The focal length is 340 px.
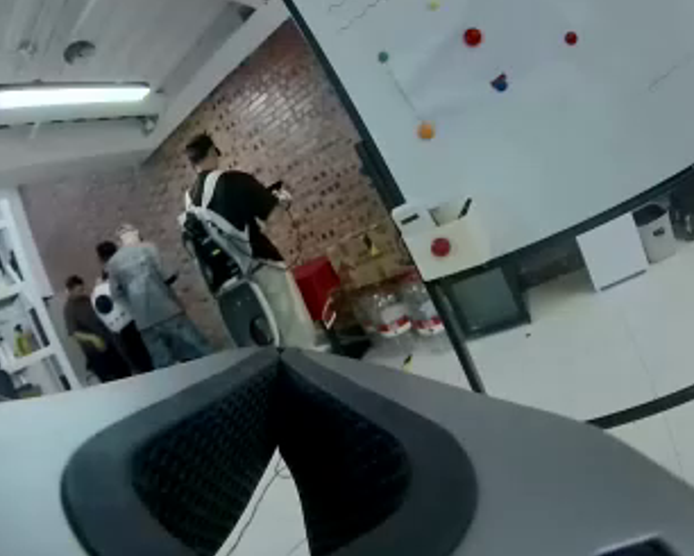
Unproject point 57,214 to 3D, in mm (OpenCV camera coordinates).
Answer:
(-3337, -545, 3100)

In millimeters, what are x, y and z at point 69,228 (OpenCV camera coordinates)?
(-3221, -402, 3209)

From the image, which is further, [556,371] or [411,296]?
[411,296]

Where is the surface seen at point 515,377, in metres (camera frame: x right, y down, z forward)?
(0.783, 0.486, 1.617)

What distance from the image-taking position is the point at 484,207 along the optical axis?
0.60 meters

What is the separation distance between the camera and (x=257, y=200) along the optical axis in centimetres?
195.6

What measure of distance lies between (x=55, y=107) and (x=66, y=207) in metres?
1.69

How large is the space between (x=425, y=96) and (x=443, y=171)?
0.14 meters

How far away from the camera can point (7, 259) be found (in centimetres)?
160.7

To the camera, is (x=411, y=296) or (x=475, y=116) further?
(x=411, y=296)

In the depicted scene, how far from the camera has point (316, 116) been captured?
7.698 ft

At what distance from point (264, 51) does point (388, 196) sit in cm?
240.5

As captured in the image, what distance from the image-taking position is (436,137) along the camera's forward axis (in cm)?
58.1

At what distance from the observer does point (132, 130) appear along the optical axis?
9.451 ft

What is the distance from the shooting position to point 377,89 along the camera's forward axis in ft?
1.91

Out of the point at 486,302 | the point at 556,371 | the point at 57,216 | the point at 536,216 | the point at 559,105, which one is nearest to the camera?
the point at 559,105

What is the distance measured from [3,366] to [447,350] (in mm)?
2593

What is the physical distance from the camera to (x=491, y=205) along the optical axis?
0.60m

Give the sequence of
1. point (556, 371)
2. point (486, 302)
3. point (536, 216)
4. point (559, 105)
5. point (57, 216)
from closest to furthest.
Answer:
point (559, 105) < point (536, 216) < point (556, 371) < point (486, 302) < point (57, 216)

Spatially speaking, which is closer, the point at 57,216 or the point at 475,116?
the point at 475,116

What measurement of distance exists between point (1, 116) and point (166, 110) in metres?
1.63

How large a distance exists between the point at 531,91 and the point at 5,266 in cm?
273.3

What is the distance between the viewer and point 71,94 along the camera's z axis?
153.7 cm
